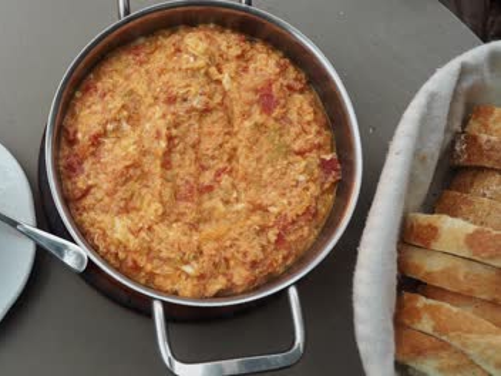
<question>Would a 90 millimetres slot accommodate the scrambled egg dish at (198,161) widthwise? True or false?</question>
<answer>False</answer>
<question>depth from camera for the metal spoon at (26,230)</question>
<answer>Looking through the camera, the metal spoon at (26,230) is about 564 millimetres away.</answer>
